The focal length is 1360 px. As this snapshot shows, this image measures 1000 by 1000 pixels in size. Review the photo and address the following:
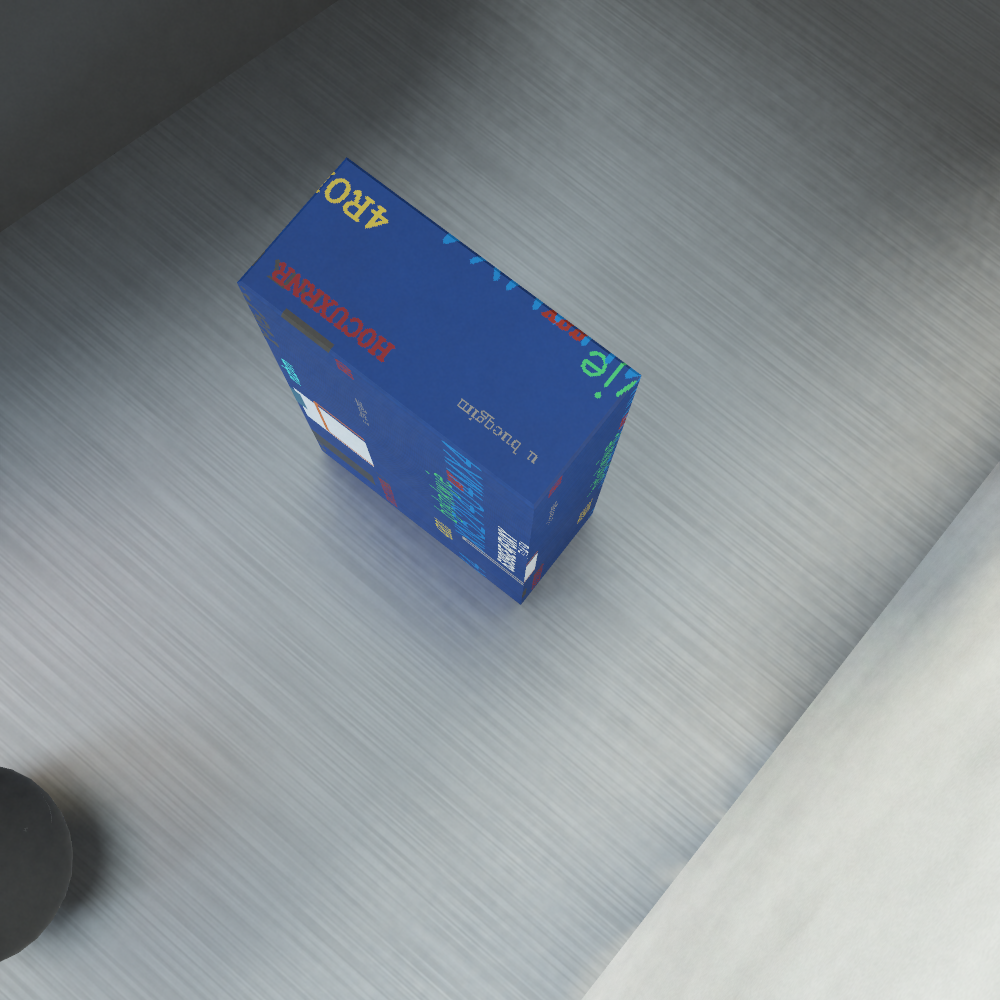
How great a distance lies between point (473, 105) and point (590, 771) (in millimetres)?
237

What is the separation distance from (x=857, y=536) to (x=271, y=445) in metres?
0.199

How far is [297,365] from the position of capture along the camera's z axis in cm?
34.5

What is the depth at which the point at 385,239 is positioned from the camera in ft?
1.009

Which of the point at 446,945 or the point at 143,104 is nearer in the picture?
the point at 446,945

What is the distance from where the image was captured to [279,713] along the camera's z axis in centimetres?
44.0

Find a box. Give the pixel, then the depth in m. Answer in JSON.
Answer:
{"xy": [439, 378], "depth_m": 0.301}

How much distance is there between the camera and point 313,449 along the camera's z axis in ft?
1.504

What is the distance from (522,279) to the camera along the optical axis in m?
0.471

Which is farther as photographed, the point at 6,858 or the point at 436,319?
the point at 6,858

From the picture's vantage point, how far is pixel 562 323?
30.4cm

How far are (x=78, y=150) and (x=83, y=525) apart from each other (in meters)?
0.129

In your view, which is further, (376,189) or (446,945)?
(446,945)

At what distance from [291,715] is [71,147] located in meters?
0.206

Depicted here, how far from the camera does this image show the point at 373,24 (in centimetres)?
49.2

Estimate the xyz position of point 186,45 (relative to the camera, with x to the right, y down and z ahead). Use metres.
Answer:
(-0.105, -0.153, 0.456)

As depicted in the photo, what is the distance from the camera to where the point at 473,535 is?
1.270 feet

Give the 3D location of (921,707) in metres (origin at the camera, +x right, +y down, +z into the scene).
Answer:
(0.094, 0.046, 0.302)
